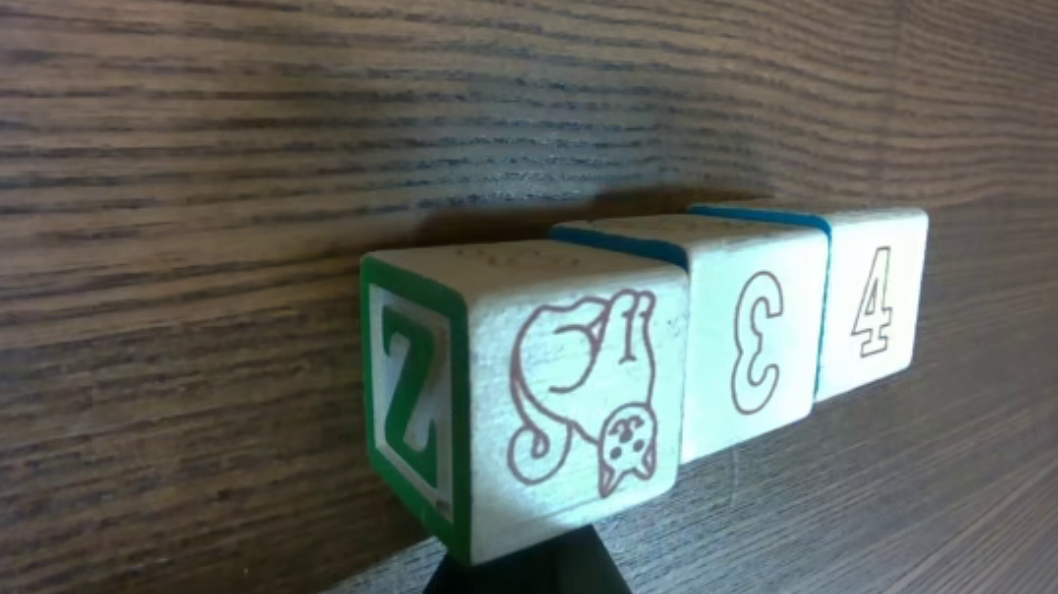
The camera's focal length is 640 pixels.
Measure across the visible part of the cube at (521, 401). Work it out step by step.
Physical size ≈ 3.9 cm
Edges: (366, 409), (682, 393)
Size in the image = √((682 - 366)² + (409 - 393)²) = 316 px
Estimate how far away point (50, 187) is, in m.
0.065
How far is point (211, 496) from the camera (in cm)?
7.9
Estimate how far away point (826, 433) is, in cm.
15.9
